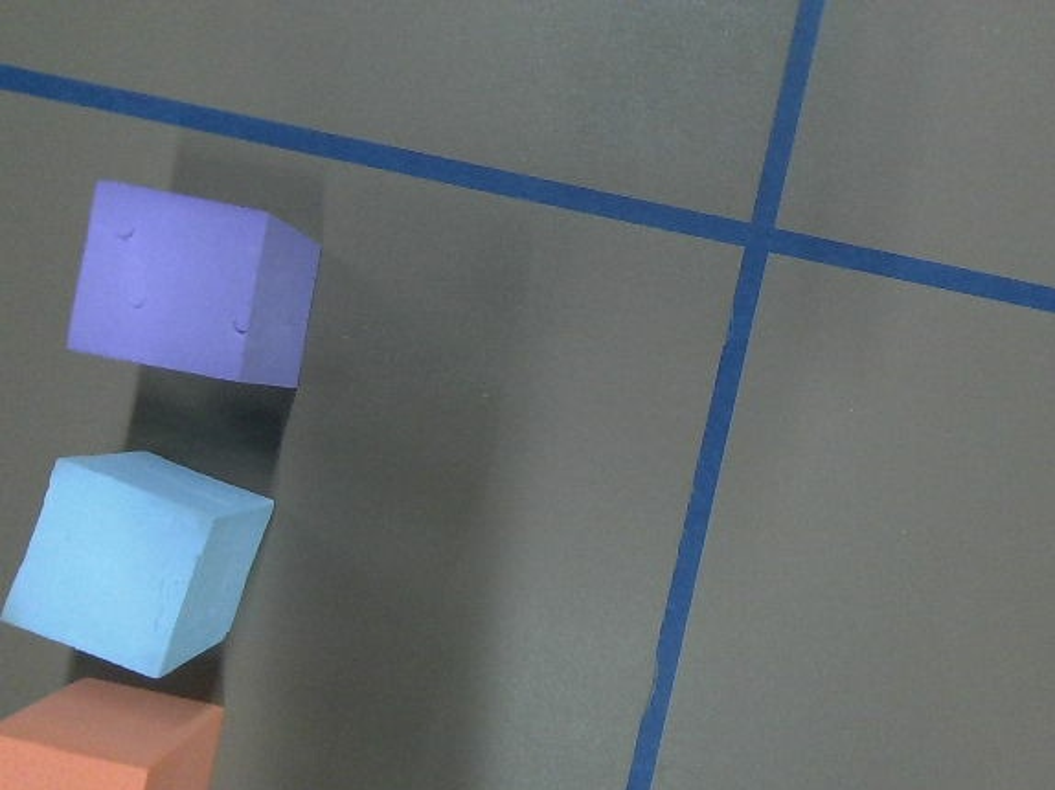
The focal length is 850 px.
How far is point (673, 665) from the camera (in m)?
0.359
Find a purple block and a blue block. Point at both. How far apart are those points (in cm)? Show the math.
Purple block: pixel (197, 285), depth ≈ 29.2 cm
Blue block: pixel (144, 542), depth ≈ 28.6 cm
Difference in the image plane ≈ 8.9 cm
Depth difference = 29.2 − 28.6 = 0.6 cm
Straight-line distance = √(difference in the image plane² + depth difference²) = √(8.9² + 0.6²) = 8.9 cm
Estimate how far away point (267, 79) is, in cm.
35.0
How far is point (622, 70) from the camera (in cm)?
35.1
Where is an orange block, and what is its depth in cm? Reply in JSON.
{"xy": [103, 763], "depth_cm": 28.3}
